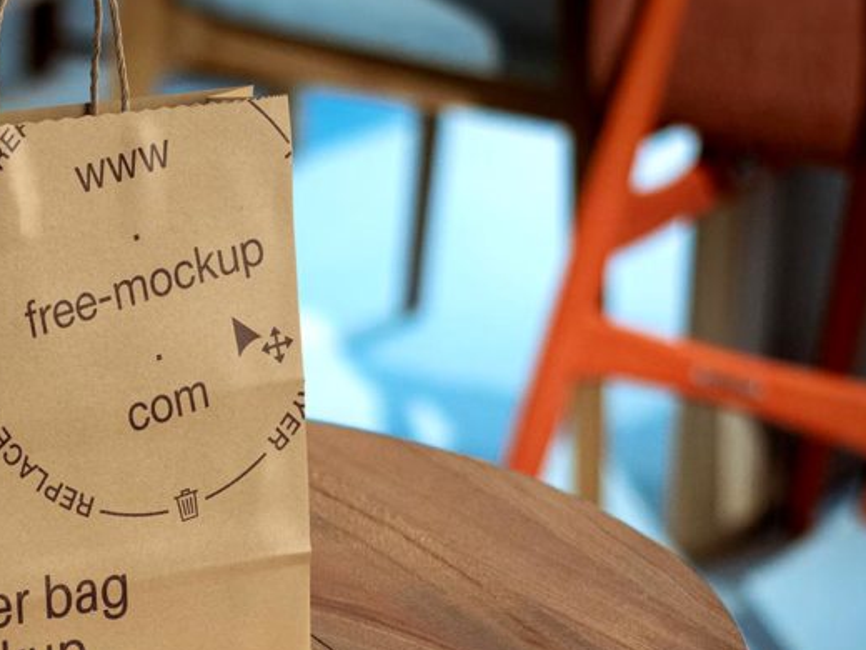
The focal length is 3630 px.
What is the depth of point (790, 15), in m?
3.225
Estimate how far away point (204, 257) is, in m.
1.813
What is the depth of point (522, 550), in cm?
208.0
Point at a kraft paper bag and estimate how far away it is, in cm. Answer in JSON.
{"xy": [42, 429], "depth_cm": 179.4}
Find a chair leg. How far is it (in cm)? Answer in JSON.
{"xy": [422, 207], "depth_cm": 445.3}
